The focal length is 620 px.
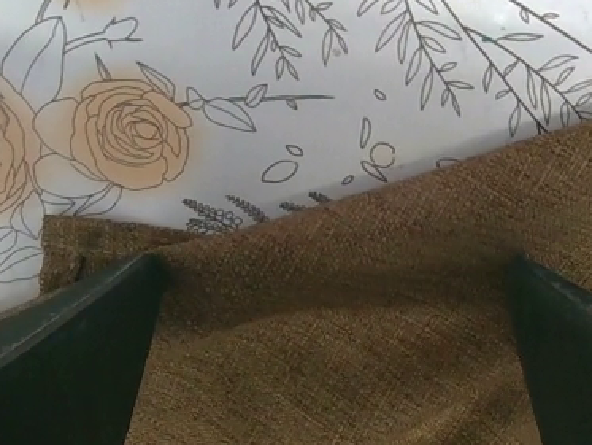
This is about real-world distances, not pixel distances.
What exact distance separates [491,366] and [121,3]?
12.2 centimetres

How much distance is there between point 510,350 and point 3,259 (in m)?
0.128

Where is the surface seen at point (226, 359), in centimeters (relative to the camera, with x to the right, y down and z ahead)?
(-1.8, 3.5, 16.3)

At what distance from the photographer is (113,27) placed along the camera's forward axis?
0.427 feet

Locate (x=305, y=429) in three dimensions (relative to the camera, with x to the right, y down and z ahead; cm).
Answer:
(0.3, 5.4, 16.6)

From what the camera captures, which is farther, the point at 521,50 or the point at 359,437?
the point at 359,437

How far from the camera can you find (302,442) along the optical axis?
16.8 cm

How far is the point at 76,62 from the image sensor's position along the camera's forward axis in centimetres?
13.4

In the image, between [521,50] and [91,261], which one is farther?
[91,261]

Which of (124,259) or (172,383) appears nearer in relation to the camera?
(124,259)

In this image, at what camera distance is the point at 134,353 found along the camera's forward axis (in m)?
0.135

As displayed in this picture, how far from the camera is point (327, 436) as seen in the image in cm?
16.6

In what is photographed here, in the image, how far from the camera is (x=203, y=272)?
0.149 m

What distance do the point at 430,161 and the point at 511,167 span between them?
1.8cm

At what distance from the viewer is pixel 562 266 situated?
14.1cm

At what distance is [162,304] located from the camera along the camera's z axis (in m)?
0.156

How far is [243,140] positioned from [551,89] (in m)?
0.068

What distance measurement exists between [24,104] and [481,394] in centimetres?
13.1

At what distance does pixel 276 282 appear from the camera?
149 mm

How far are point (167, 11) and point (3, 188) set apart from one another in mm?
58

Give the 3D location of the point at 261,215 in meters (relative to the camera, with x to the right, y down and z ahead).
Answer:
(-0.008, -0.002, 0.148)
